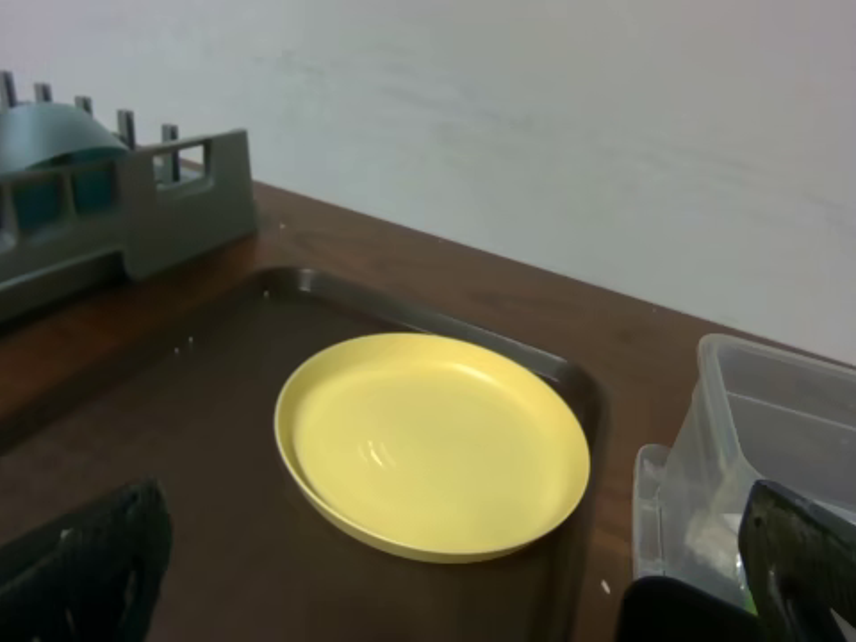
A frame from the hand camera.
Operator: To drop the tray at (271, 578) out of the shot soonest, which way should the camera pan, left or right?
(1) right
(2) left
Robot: 1
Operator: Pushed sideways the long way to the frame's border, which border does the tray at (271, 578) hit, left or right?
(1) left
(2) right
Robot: 2
